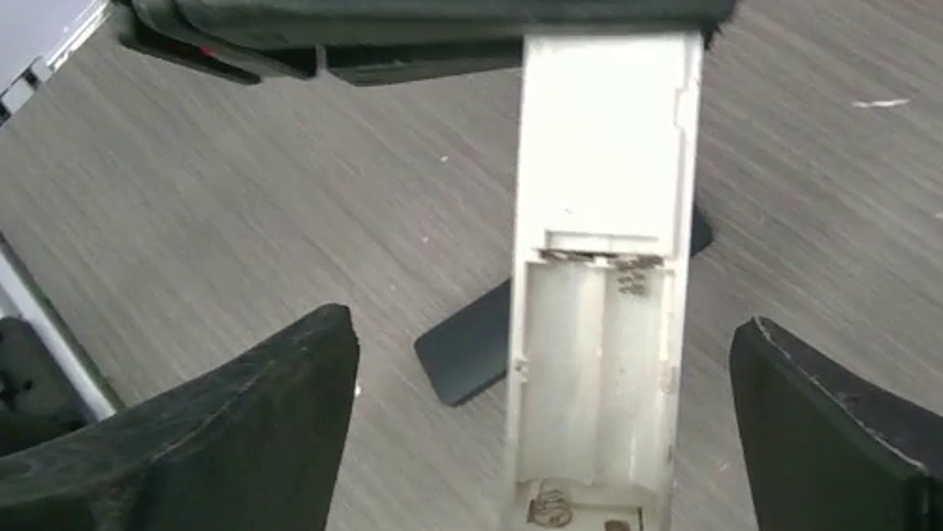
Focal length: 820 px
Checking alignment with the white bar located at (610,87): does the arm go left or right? Right
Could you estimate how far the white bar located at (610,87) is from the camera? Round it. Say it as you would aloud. Fourteen centimetres
